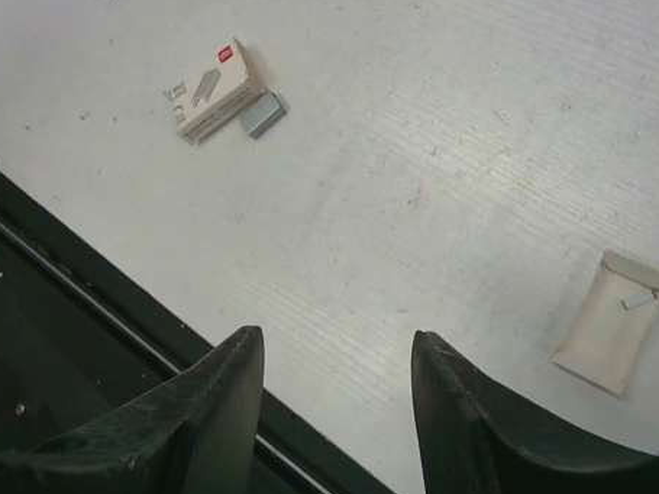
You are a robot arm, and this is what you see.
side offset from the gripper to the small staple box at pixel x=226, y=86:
left: 6.1cm
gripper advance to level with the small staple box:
18.5cm
